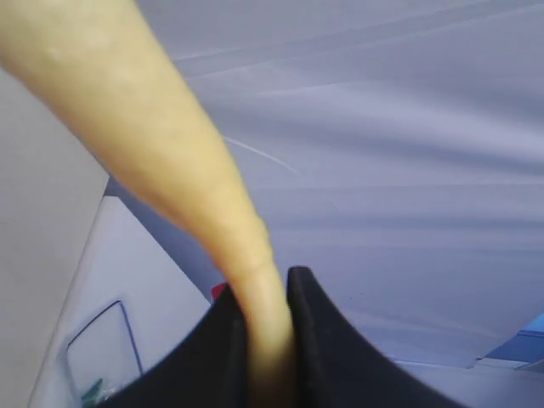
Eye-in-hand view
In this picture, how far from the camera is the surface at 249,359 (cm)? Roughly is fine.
9 cm.
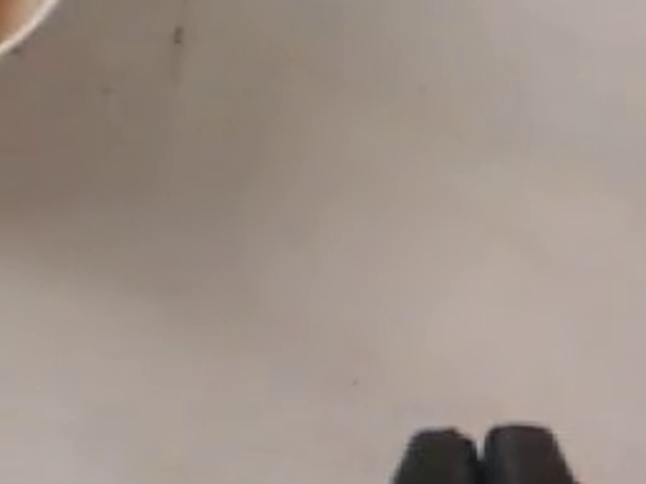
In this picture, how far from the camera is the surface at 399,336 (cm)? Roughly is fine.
48 cm.
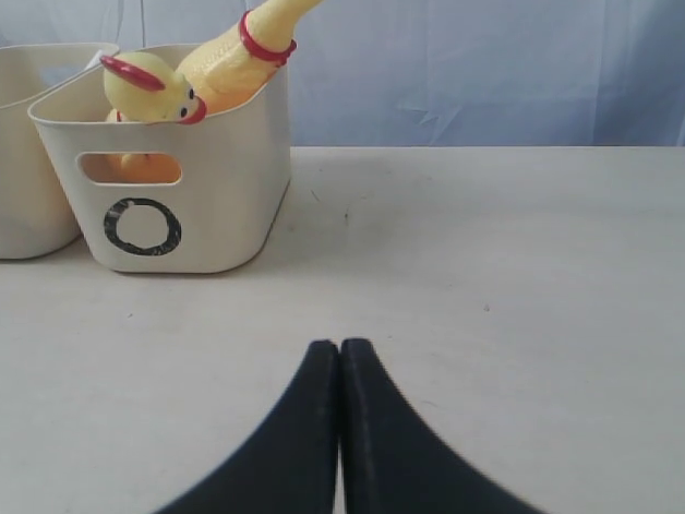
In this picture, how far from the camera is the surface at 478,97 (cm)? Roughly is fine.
73 cm.
